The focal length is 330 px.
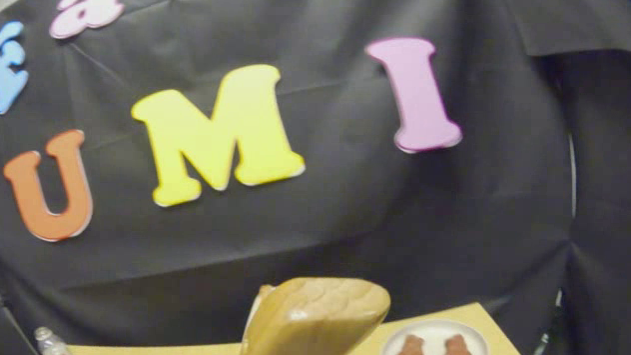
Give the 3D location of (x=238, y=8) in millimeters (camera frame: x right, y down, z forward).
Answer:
(-166, -507, 705)

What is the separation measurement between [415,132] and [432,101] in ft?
0.34

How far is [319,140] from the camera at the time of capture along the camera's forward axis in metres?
0.72

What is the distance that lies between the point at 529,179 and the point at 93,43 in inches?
47.95

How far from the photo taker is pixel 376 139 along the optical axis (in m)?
0.72

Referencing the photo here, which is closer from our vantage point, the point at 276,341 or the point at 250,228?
the point at 276,341

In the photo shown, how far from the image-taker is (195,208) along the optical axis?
70.0 centimetres

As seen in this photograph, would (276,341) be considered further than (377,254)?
No

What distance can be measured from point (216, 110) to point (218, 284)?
0.47m

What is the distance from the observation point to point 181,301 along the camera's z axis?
0.69 m

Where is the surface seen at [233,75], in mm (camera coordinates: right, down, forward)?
(-179, -280, 710)

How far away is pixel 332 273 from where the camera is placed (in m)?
0.72

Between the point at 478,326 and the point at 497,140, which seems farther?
the point at 497,140

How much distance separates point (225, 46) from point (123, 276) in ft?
2.30

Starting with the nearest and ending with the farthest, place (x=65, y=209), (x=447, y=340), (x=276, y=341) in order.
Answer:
(x=276, y=341)
(x=447, y=340)
(x=65, y=209)

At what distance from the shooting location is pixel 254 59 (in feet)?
2.34

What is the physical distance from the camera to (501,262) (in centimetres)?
74.8

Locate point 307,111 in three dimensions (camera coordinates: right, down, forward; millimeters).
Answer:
(-15, -171, 721)

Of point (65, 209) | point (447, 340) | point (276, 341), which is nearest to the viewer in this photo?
point (276, 341)

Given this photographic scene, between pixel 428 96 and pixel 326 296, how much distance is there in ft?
2.47

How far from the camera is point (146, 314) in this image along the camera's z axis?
0.68 metres

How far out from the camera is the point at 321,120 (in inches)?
28.43

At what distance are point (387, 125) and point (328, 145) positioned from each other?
148 mm
